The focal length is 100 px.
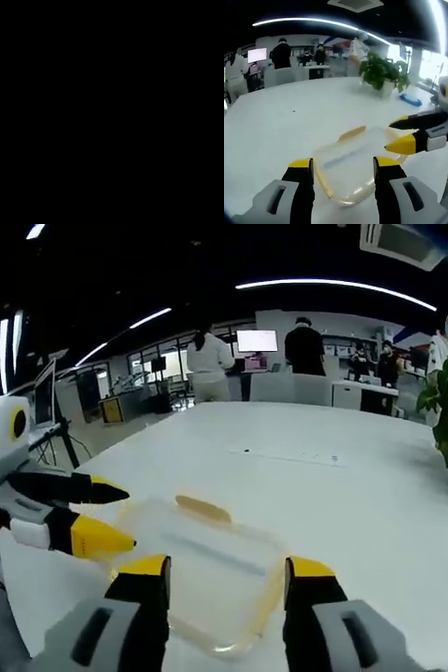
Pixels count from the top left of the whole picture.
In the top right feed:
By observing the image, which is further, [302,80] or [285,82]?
[302,80]

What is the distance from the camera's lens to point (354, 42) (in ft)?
3.662

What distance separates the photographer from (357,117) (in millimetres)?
377

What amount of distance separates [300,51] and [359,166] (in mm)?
4048

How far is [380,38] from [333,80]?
13.619ft

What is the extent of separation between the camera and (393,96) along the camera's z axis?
62.8 cm

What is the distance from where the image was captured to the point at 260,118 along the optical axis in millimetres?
336

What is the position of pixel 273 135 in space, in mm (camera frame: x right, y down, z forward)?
(-203, 73, 266)

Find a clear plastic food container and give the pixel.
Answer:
(352, 170)

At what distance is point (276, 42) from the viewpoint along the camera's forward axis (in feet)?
7.921

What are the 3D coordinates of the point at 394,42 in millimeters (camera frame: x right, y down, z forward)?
(2582, -3205, 3066)

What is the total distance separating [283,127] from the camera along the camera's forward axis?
30.4 cm

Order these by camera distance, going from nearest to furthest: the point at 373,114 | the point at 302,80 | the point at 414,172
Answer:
the point at 414,172 → the point at 373,114 → the point at 302,80

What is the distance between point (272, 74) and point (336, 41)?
12.435 feet

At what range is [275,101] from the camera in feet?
1.622

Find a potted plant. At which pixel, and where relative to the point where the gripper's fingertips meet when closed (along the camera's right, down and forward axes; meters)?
(382, 74), offset (0.274, -0.278, 0.399)

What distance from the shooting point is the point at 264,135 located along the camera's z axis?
0.259 m

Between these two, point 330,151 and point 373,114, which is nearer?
point 330,151

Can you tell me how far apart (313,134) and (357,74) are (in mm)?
1219

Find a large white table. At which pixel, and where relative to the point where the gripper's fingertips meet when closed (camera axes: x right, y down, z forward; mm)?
(270, 126), offset (-245, 0, 178)
